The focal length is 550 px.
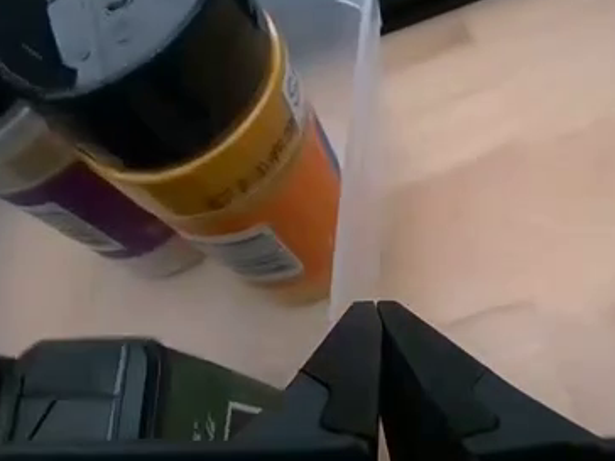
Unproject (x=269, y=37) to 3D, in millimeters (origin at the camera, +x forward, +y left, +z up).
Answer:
(109, 8, 38)

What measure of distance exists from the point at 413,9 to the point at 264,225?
119 mm

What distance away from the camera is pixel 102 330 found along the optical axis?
189 millimetres

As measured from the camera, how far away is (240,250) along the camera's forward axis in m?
0.137

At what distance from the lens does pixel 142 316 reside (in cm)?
18.7

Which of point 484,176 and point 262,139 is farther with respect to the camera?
point 484,176

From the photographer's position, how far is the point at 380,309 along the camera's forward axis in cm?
10.0

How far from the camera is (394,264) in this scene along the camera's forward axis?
0.566 feet

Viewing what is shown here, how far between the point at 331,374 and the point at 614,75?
0.157 metres

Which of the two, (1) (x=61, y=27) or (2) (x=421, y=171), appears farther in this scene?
(2) (x=421, y=171)

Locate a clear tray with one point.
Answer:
(355, 130)

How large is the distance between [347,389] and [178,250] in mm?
122

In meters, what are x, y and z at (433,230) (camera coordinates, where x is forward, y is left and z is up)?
(0.173, -0.040, 0.000)

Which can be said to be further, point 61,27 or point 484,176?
point 484,176

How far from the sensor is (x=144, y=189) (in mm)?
113

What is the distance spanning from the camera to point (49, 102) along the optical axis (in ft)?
0.305

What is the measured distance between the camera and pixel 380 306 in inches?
4.03

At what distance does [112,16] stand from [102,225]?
78 mm
